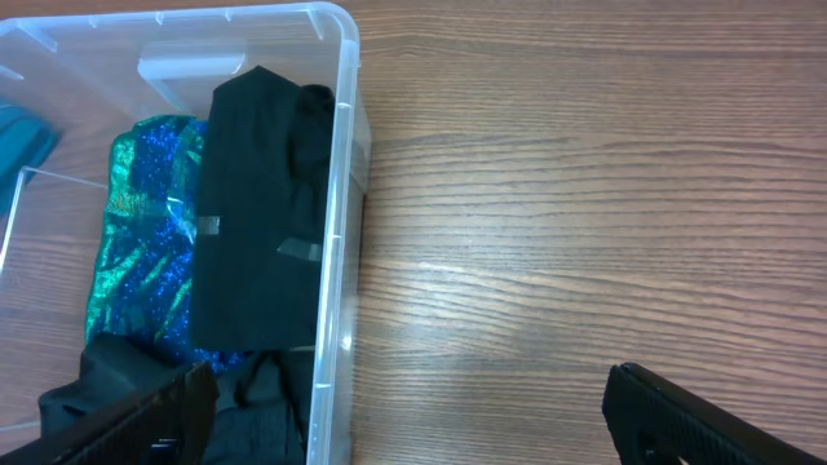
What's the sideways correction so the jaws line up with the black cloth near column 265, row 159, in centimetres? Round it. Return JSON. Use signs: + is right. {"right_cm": -10}
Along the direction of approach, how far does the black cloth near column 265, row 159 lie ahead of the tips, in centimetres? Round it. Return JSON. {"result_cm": 22}
